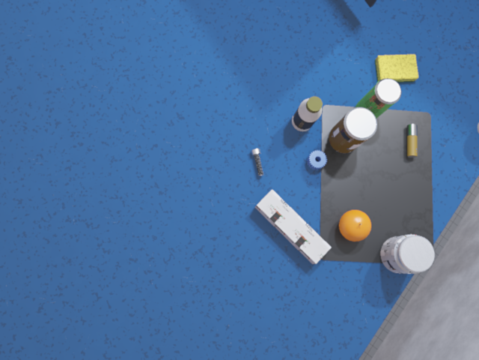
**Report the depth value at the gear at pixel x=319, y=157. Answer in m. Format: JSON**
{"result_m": 1.048}

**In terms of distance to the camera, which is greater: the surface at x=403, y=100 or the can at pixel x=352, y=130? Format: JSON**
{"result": "surface at x=403, y=100"}

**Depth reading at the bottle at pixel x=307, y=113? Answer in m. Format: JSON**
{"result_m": 0.979}

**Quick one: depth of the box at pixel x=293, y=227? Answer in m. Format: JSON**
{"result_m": 0.999}

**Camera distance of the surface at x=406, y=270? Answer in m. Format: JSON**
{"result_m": 0.956}

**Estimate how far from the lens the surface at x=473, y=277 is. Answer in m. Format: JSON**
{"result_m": 1.582}

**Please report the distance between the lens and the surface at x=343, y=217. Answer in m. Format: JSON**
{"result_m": 1.009}

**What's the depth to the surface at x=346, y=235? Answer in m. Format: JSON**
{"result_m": 1.002}

